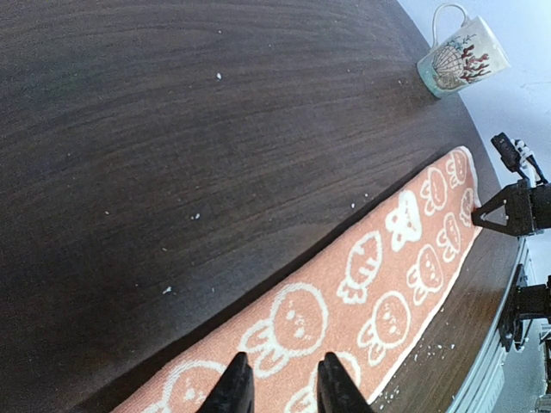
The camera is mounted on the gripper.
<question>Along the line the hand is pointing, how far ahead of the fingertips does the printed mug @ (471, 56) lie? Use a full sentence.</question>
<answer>Projected onto the approach axis, the distance from the fingertips to the printed mug @ (471, 56) comes to 31.9 centimetres.</answer>
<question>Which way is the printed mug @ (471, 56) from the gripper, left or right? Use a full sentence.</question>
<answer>Compared with the jaws, the printed mug @ (471, 56) is off to the right.</answer>
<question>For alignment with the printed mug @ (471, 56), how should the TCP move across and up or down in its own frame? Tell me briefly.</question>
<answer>It's 26.6 centimetres right and 16.5 centimetres up.</answer>
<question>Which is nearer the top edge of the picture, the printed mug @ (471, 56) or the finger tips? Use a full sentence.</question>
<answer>The printed mug @ (471, 56) is nearer the top of the picture than the finger tips.</answer>
